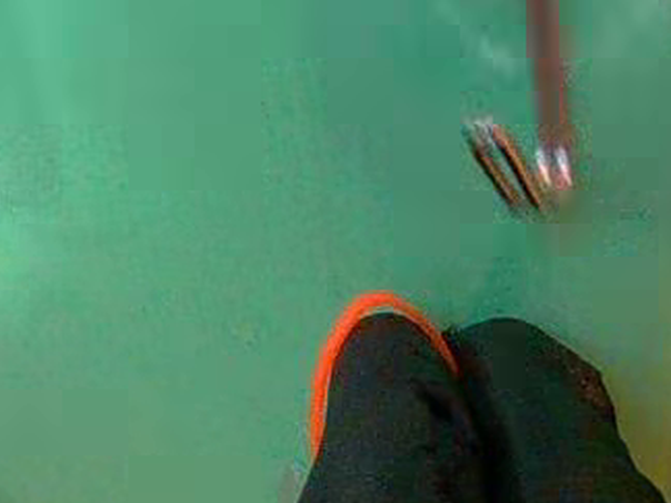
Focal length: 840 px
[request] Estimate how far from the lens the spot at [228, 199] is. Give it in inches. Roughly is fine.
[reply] about 4 inches
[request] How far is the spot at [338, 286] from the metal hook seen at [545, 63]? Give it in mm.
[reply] about 41 millimetres
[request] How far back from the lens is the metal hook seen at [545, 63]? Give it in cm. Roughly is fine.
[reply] about 8 centimetres
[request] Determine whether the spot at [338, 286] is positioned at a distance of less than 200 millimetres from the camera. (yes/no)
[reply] yes
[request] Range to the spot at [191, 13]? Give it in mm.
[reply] about 105 millimetres
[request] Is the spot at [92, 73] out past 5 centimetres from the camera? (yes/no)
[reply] yes
